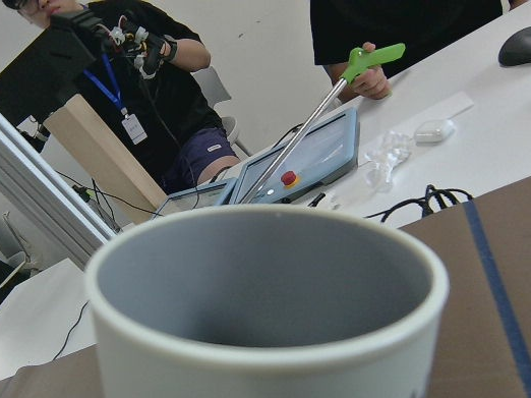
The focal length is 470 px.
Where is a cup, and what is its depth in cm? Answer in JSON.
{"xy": [267, 333], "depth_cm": 15.8}
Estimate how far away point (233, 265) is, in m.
0.150
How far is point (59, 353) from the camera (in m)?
1.093
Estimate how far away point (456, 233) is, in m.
0.447
